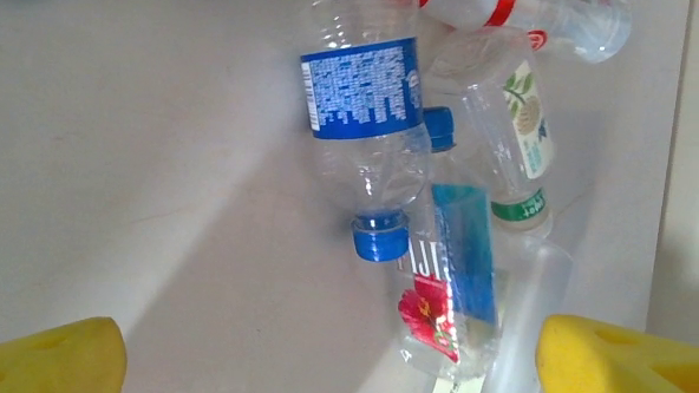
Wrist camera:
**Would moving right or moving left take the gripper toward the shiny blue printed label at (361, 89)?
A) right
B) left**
A)

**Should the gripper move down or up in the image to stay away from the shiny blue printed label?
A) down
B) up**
A)

